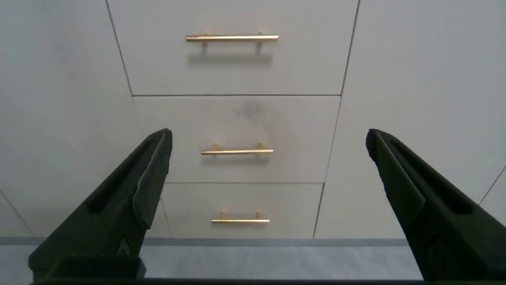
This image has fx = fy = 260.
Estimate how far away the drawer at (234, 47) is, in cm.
41.8
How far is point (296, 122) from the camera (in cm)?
48.7
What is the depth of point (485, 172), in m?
0.548
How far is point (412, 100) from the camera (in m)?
0.457
